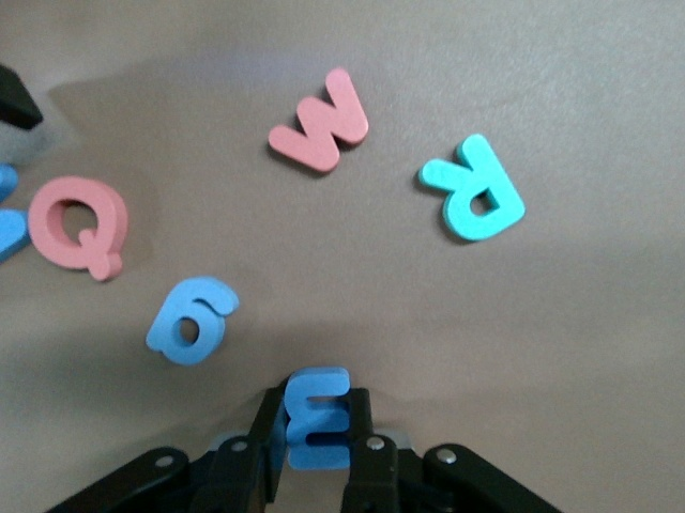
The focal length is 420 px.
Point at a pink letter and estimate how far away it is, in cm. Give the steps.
Position in the image: (96, 255)
Opposite edges: (29, 220), (125, 234)
Size in the image = √((125 − 29)² + (234 − 220)²) = 97 px
Real size ≈ 3.3 cm
Depth = focal length × real size ÷ size in the image = 420 × 3.3 ÷ 97 = 14.3 cm
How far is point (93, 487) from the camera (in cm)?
9.8
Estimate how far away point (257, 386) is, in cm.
15.8
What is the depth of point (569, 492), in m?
0.16
